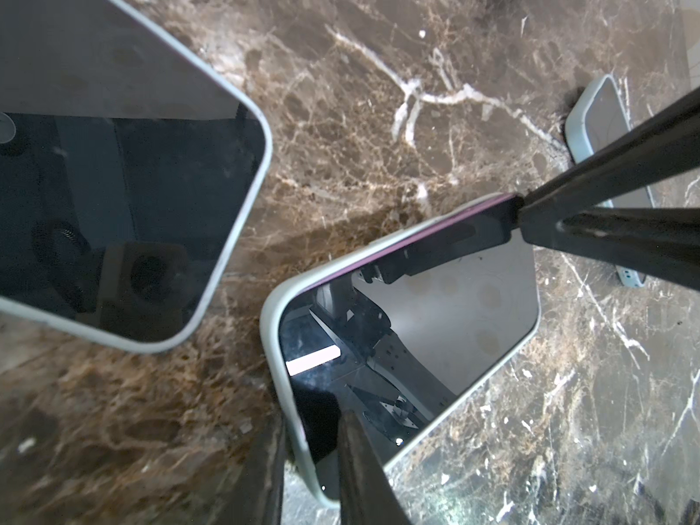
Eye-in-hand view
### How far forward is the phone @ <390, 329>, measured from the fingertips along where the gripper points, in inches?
Looks like 1.0in.

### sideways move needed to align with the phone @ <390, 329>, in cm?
Maybe 3.1cm to the right.

